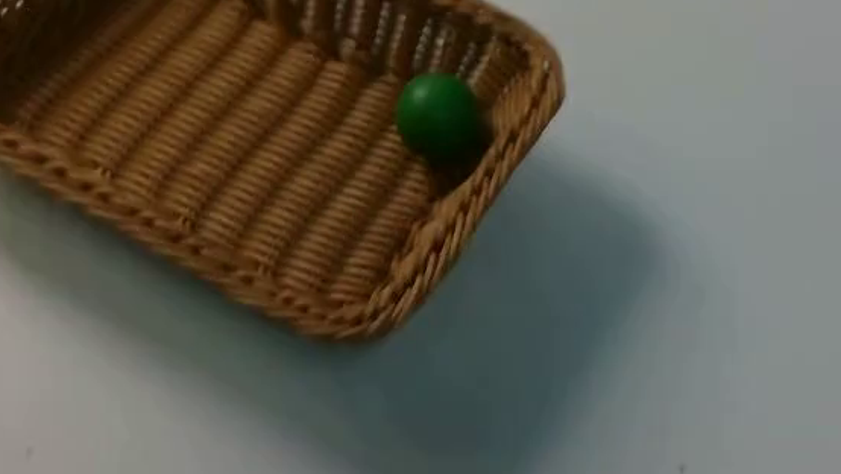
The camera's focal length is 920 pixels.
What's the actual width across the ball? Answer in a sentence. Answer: Width-wise, the ball comes in at 1.7 inches.
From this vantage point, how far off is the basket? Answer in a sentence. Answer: By my estimate, the basket is 15.2 inches from the camera.
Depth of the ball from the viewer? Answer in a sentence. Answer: The depth at the ball is 17.8 inches.
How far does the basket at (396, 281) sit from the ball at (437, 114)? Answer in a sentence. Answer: A string stretched from the ball to the basket would measure 4.3 inches.
